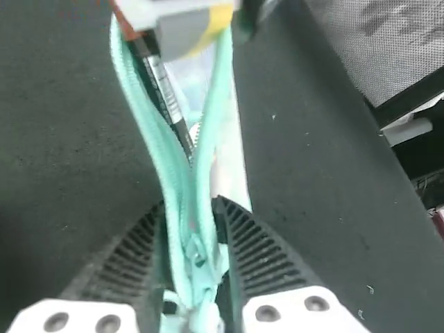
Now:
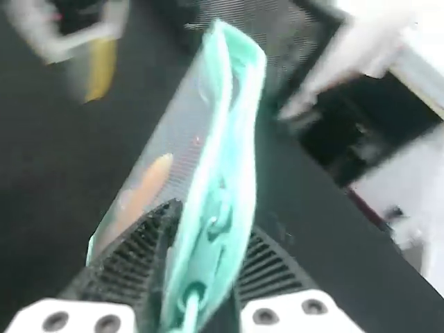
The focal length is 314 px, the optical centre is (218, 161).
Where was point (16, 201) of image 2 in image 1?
[108, 190]
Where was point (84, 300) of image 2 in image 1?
on the gripper
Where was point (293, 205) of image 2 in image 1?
[384, 260]
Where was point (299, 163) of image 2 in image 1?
[404, 208]
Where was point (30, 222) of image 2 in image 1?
[117, 215]
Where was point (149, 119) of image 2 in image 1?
[251, 123]
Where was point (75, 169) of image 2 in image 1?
hidden
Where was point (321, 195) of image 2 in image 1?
[420, 254]
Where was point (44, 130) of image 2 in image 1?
hidden
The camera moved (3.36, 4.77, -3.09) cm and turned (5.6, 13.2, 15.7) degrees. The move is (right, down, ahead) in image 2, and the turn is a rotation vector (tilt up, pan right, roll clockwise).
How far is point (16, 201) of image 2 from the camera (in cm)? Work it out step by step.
In image 1: (108, 190)
Lens distortion: small
Without the rotation = (108, 190) rotated by (-5.6, -13.2, -15.7) degrees = (34, 270)
Parallax in y = 270 − 201 = 69 px
Pixels from centre = 270 − 161 = 109 px
Depth = (focal length × move down − pixels from centre × move ahead) ÷ parallax = (314 × 4.77 − 109 × (-3.09)) ÷ 69 = (1497.78 − (-336.81)) ÷ 69 = 1834.59 ÷ 69 = 26.6 cm
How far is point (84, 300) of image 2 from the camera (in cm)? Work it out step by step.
In image 1: it moves with the camera, so can't triangulate
Estimated depth ≈ 8.0 cm
